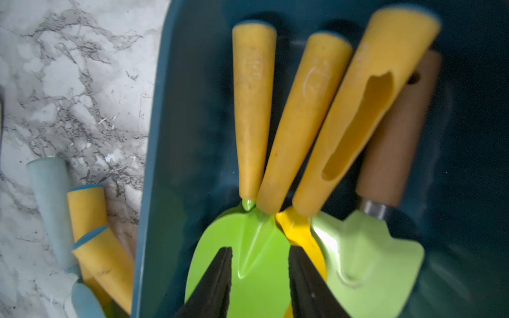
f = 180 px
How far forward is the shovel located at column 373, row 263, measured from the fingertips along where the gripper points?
1.0 centimeters.
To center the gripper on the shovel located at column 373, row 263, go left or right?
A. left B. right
B. right
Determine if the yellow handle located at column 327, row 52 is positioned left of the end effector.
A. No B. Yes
A. No
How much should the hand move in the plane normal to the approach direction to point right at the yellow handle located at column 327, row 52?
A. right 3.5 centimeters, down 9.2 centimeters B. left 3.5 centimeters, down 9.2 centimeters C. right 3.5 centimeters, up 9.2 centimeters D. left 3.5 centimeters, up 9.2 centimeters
C. right 3.5 centimeters, up 9.2 centimeters
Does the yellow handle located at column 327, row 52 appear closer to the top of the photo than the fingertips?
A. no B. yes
B. yes
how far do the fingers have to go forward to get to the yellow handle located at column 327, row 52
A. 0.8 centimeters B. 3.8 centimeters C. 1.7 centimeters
B. 3.8 centimeters
